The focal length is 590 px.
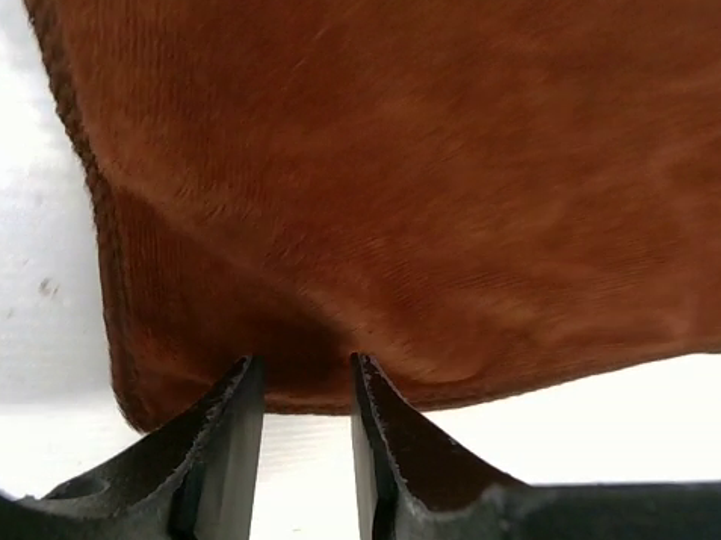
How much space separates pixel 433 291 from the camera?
16.2 cm

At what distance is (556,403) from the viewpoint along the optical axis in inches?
8.20

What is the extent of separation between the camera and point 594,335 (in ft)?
0.623

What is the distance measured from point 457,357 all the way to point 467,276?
0.027 metres

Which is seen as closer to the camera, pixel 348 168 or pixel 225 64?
pixel 225 64

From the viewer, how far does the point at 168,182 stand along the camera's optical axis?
0.400ft

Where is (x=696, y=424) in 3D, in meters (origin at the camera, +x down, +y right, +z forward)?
(0.063, 0.137, 0.243)

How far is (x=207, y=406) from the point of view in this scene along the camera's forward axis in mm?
105

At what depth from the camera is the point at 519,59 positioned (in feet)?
0.452

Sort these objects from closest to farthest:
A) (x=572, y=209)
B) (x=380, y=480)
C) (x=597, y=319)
(x=380, y=480)
(x=572, y=209)
(x=597, y=319)

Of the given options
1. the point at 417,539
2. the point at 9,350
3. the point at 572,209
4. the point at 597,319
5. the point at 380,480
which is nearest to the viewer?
the point at 417,539

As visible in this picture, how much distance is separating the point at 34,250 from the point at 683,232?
0.180 m

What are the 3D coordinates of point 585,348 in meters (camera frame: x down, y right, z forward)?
(0.025, 0.072, 0.192)

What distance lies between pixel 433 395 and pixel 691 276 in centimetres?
9.2

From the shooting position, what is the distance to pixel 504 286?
16.9 centimetres

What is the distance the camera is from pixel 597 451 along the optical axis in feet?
0.757

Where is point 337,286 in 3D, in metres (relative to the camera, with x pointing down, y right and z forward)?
(0.004, -0.006, 0.149)

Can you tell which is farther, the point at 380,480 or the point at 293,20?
the point at 293,20

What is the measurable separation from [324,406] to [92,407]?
6.2 cm

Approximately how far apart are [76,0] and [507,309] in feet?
0.432

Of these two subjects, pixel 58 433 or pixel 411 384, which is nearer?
pixel 58 433

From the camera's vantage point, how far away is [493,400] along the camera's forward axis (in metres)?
0.192
